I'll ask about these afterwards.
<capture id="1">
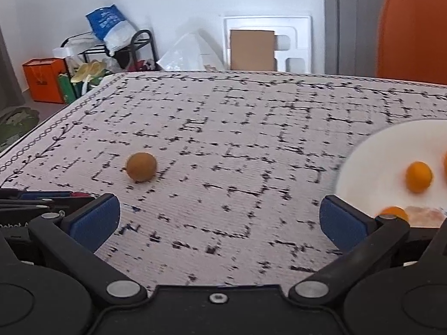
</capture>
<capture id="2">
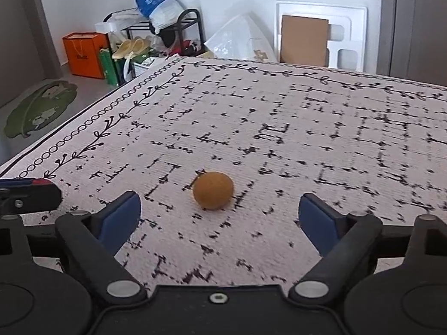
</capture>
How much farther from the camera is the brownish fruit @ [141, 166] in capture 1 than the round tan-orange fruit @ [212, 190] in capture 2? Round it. 2in.
